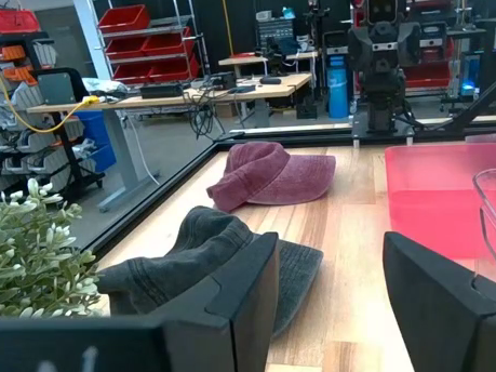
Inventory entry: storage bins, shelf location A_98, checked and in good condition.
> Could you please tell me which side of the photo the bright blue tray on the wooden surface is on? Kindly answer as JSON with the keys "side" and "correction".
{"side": "right", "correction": "The tray on the wooden surface is pinkish red, not bright blue."}
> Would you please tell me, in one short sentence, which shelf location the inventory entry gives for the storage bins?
The shelf location given is A_98.
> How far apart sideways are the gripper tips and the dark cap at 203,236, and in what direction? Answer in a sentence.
It comes to 4.5 inches to the left.
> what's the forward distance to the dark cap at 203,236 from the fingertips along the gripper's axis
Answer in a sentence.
That'd be 9.1 inches.
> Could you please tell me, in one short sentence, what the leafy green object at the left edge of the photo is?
It is a plant with small, pale green leaves.
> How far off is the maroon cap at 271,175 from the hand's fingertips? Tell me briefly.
16.8 inches from the fingertips.
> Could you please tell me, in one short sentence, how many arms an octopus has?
An octopus has eight arms.
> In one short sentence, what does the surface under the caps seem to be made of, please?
It seems to be made of light-coloured wood.
